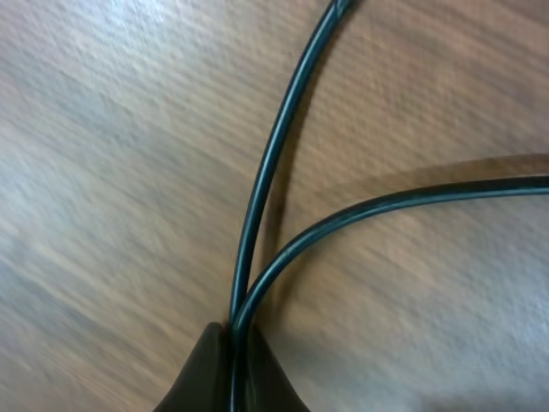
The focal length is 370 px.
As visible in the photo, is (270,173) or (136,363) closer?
(270,173)

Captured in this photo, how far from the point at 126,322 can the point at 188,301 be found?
2.1cm

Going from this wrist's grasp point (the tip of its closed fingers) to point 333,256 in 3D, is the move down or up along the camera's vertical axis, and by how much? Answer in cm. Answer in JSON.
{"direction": "up", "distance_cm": 2.3}

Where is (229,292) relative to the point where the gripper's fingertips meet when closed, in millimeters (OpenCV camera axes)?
(-1, -12, 1)

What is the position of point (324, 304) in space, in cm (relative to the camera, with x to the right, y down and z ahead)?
(1.2, 2.4, 9.2)

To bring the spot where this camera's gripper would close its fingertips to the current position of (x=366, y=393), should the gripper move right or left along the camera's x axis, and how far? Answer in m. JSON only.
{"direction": "right", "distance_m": 0.034}

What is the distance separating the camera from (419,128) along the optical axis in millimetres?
79

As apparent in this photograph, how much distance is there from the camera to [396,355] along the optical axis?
0.306ft

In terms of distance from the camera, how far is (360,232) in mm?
86

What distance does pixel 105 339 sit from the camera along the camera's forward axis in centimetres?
10.5

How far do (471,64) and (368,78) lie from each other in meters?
0.019

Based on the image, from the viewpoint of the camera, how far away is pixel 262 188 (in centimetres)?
8.3

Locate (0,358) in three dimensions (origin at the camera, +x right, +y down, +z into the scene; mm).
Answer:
(-91, 51, 114)

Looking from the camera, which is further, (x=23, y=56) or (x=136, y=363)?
(x=136, y=363)

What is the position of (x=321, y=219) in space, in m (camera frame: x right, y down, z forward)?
(0.011, 0.003, 0.086)

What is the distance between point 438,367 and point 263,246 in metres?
0.051

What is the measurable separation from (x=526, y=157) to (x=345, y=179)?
34 millimetres

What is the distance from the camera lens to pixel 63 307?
10.4 cm

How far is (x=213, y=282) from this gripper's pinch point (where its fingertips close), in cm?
1.6

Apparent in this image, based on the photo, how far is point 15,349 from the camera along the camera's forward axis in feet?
0.366

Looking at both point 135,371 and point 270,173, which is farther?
point 135,371

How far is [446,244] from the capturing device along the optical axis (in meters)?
0.084

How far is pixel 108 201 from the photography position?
0.093 m
